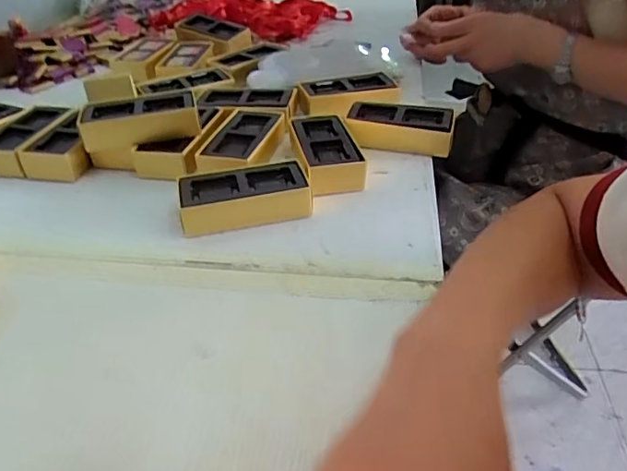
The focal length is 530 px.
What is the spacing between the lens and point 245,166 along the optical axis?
19.50 inches

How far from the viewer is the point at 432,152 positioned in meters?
0.559

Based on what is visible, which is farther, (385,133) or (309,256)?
(385,133)

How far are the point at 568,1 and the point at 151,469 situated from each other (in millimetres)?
739

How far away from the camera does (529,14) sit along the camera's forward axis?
71.6 cm

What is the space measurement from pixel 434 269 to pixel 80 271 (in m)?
0.286

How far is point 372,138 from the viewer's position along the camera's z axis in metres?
0.565

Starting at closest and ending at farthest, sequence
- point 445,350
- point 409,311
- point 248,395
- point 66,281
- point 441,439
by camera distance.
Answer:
point 441,439
point 445,350
point 248,395
point 409,311
point 66,281

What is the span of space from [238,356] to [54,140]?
1.161ft

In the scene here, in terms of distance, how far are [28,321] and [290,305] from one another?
7.57 inches

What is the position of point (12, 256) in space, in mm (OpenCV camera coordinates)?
(-254, 18, 440)

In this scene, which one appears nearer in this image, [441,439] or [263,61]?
[441,439]

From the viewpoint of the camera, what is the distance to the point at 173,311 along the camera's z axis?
38.7 cm

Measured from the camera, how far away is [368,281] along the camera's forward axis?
41.0 cm

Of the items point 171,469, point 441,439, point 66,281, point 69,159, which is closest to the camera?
point 441,439

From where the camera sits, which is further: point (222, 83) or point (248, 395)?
point (222, 83)

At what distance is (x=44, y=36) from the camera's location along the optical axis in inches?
33.20

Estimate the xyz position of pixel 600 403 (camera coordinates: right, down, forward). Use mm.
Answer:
(616, 359, 1141)

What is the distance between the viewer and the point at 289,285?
40.6 centimetres

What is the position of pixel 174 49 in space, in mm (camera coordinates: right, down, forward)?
(-209, -280, 791)

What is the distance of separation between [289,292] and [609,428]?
39.57 inches

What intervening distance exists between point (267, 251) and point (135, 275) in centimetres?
10.8

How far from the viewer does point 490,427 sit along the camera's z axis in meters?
0.197
